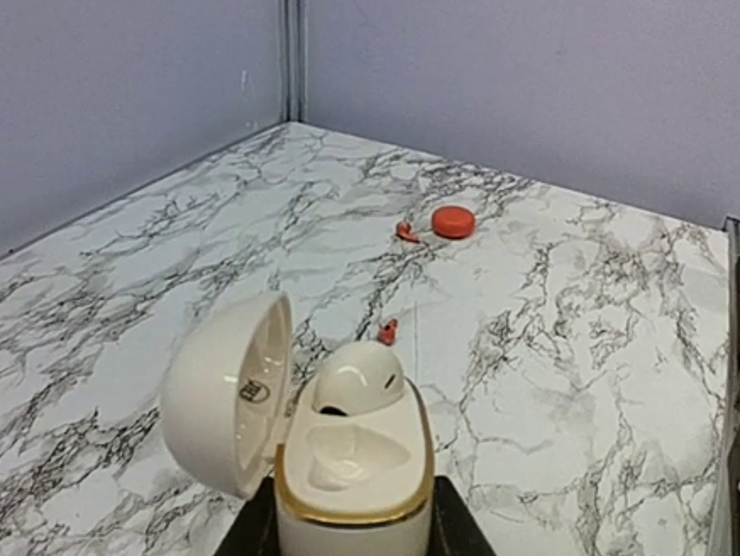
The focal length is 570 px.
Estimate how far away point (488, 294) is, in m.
0.528
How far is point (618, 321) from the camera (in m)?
0.483
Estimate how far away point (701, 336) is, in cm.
45.5
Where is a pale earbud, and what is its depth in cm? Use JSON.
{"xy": [359, 380], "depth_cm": 9.5}
